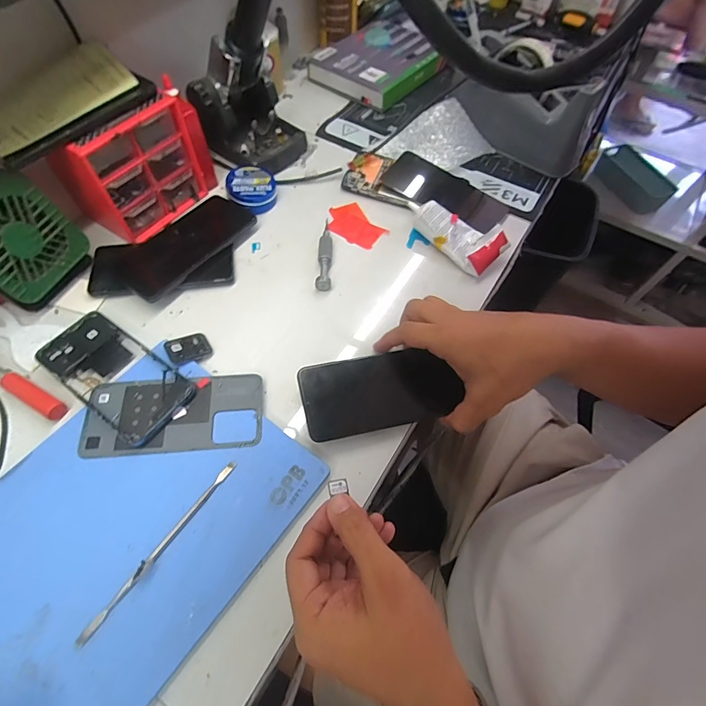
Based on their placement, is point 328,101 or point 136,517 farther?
point 328,101

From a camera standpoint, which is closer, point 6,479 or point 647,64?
point 6,479

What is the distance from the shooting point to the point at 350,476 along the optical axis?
0.347m

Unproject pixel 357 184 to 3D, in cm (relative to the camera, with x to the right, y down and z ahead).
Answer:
(0.4, -22.2, 53.0)

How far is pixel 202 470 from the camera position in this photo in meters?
0.333

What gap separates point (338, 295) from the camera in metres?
0.447

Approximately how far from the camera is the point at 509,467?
0.522 metres

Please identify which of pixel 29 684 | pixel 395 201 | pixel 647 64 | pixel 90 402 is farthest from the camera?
pixel 647 64

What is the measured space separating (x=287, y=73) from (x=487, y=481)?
0.730 m

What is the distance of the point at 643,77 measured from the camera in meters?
1.075

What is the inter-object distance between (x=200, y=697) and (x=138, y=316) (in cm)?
34.8

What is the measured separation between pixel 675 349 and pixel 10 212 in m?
0.624

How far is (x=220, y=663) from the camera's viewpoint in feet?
0.890

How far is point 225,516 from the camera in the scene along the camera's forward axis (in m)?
0.316

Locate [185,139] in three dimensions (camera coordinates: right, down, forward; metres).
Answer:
(-0.197, -0.249, 0.465)

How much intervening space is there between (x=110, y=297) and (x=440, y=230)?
1.248 feet

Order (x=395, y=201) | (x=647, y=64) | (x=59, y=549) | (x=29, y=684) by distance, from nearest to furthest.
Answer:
(x=29, y=684), (x=59, y=549), (x=395, y=201), (x=647, y=64)

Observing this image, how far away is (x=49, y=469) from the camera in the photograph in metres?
0.331

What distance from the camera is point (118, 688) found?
25.6 cm

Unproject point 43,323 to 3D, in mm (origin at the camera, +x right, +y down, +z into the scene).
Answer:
(-332, -30, 412)

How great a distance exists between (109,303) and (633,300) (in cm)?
156.1

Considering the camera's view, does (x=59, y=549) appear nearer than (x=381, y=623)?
No

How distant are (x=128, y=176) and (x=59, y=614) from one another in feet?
1.359
